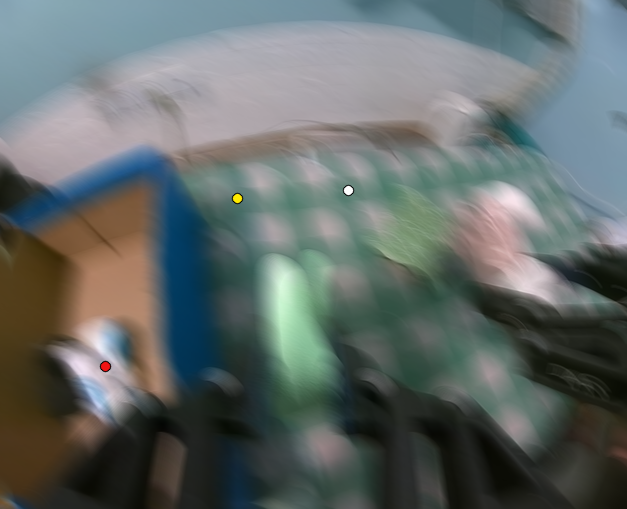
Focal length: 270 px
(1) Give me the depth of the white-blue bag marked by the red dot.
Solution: about 17.1 cm
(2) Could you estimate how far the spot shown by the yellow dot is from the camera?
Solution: about 28.4 cm
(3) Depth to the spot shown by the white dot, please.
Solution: about 30.8 cm
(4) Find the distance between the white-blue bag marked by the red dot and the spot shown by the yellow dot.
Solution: about 21.7 cm
